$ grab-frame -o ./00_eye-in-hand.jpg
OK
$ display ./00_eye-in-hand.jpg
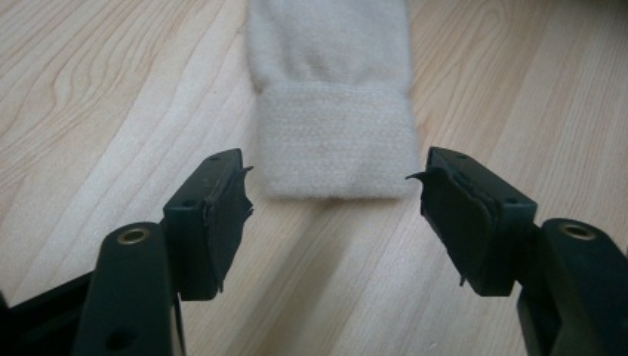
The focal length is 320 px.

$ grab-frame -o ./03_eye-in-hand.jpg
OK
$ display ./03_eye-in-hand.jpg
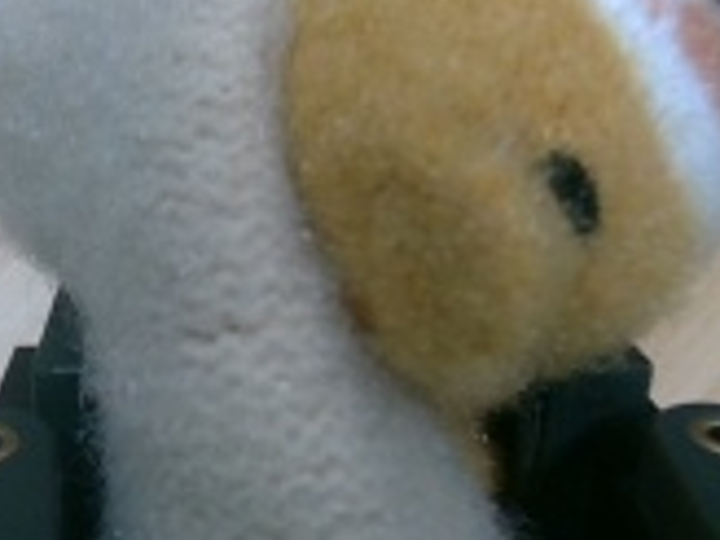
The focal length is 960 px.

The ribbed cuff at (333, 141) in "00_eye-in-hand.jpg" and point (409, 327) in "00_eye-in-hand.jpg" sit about 0.086 m from each other.
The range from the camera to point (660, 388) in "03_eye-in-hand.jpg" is 0.299 m.
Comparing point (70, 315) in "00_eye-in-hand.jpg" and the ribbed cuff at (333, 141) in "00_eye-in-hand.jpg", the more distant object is the ribbed cuff at (333, 141) in "00_eye-in-hand.jpg".
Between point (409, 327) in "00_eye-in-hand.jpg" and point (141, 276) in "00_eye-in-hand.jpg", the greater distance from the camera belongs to point (409, 327) in "00_eye-in-hand.jpg".
